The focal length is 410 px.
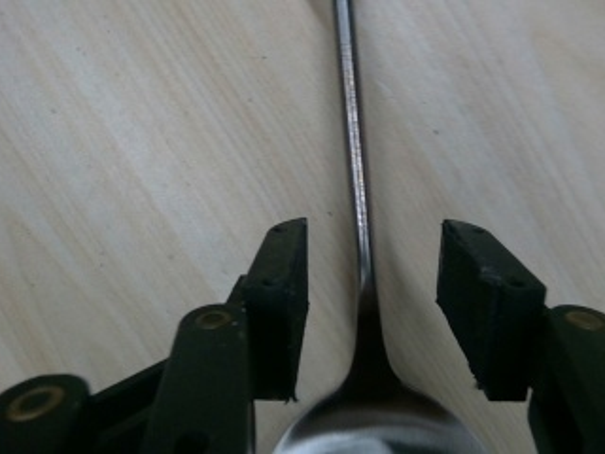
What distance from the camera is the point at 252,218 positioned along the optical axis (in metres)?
0.135

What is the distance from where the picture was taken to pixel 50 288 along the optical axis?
5.52 inches

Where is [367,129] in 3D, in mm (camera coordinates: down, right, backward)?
(-31, 21, -131)

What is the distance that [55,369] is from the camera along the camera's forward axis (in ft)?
0.462

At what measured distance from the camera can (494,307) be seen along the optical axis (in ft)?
0.231

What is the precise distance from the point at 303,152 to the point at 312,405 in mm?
83

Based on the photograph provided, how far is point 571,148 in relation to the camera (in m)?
0.126

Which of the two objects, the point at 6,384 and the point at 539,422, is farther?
the point at 6,384

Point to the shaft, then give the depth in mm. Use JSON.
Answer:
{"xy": [352, 142], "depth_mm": 131}

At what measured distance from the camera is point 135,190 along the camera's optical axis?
138mm

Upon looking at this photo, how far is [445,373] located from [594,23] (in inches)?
4.90

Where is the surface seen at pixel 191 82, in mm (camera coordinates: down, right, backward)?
(-47, -35, -135)

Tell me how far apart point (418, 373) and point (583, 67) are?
0.374ft

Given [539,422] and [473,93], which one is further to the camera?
[473,93]

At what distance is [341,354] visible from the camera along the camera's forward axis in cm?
13.3

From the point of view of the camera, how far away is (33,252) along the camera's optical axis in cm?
14.0

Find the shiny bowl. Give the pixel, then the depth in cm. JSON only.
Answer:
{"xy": [375, 426], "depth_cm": 11.9}

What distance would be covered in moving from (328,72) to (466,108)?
4.6cm
